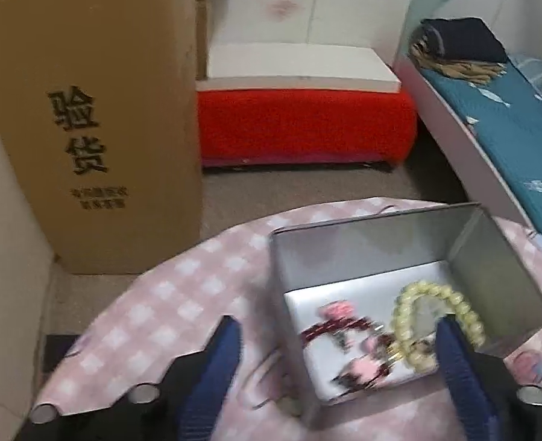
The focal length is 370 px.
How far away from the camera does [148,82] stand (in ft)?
2.157

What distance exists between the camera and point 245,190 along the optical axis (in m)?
1.328

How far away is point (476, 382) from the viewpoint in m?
0.072

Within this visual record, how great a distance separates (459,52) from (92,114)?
1.165 m

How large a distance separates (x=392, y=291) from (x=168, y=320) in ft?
0.506

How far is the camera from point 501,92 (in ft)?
3.734

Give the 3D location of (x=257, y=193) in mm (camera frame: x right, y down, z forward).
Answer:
(-50, -93, 1316)

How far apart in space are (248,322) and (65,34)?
631 millimetres

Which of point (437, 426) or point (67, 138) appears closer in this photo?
point (437, 426)

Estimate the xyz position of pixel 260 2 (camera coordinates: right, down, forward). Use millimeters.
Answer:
(-72, -795, 1205)

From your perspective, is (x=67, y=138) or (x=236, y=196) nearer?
(x=67, y=138)

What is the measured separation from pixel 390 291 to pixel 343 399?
4.96 inches

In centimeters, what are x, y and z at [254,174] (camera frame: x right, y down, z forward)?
(-6.4, -16.9, 138.0)

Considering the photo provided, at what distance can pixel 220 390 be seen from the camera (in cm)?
9.5

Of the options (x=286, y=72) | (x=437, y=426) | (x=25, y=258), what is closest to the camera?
(x=437, y=426)

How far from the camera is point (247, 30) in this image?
50.64 inches

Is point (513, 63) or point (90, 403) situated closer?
point (90, 403)

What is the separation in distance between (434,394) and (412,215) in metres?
0.114

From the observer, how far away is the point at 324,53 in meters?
1.279

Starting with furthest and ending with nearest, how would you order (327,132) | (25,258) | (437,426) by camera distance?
(327,132)
(25,258)
(437,426)

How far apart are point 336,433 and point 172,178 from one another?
74.0 centimetres

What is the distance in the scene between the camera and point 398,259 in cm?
24.7

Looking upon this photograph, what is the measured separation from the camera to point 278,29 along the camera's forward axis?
1.294 meters
